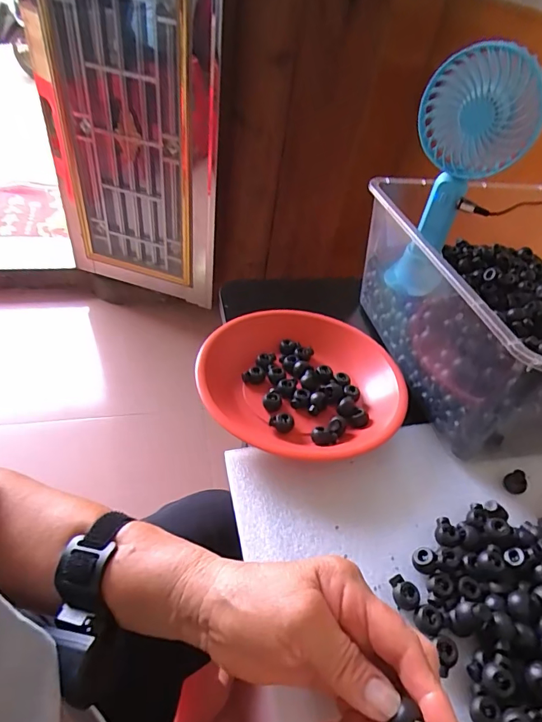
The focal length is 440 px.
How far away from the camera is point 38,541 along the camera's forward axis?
0.992 ft

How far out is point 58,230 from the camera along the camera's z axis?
1710 mm

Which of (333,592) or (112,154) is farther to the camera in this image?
(112,154)

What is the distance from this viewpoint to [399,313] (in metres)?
0.460

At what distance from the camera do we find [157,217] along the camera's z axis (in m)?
1.292

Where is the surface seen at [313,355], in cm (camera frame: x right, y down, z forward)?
(4.5, -0.6, 46.9)

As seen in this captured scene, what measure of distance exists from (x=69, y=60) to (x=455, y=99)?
1058mm

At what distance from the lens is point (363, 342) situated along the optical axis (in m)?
0.465

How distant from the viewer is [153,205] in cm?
127.1

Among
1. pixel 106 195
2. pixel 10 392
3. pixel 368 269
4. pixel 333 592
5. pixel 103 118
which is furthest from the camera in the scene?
pixel 10 392

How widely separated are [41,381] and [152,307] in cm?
56.0

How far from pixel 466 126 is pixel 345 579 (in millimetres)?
389

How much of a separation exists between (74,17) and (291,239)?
795 millimetres

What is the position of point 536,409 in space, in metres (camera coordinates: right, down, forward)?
(0.212, 0.039, 0.355)

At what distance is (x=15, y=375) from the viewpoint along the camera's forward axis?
1.667 metres

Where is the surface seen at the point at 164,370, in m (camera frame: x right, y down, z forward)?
(-0.407, 0.035, 1.693)

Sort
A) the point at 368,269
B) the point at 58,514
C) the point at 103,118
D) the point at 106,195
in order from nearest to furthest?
the point at 58,514
the point at 368,269
the point at 103,118
the point at 106,195

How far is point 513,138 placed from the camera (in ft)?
1.236

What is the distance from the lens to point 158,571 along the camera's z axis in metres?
0.273

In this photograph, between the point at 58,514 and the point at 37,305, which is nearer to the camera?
the point at 58,514

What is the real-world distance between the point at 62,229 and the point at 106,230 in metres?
0.508

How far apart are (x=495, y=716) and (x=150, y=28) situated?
1.629 m

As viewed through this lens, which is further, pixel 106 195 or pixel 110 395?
pixel 110 395
